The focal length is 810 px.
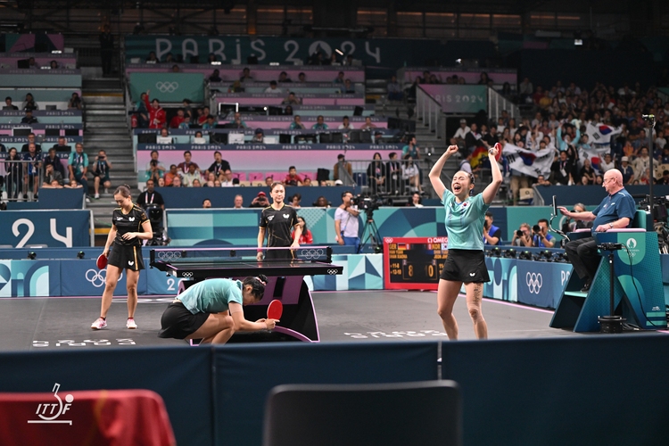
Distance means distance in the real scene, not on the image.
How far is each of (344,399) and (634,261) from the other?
804cm

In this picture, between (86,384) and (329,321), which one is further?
(329,321)

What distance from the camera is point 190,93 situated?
26891 mm

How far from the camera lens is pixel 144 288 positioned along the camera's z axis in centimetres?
1652

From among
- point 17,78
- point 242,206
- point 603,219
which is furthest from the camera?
point 17,78

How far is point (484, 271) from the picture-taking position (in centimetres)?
764

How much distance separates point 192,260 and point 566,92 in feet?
71.7

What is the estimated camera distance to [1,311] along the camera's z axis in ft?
43.3

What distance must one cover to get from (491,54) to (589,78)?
4.07 meters

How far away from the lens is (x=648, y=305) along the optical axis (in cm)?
1027

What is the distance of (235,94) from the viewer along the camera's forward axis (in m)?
25.3

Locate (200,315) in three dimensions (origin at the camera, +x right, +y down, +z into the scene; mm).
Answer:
(-1335, 918, 8047)

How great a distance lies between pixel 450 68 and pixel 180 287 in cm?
2223

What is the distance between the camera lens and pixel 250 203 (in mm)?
19531

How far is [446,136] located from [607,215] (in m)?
16.6

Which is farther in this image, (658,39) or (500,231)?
(658,39)

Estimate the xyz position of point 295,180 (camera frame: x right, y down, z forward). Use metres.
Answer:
(-0.98, -1.07, 20.36)

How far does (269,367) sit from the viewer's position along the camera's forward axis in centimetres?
450

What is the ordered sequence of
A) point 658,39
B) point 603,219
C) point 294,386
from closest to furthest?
1. point 294,386
2. point 603,219
3. point 658,39

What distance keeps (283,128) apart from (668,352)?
20.2m

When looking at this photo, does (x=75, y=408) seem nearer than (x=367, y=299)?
Yes

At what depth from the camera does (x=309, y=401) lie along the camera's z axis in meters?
3.01

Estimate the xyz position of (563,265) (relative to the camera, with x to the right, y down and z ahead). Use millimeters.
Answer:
(3601, 667, 12734)
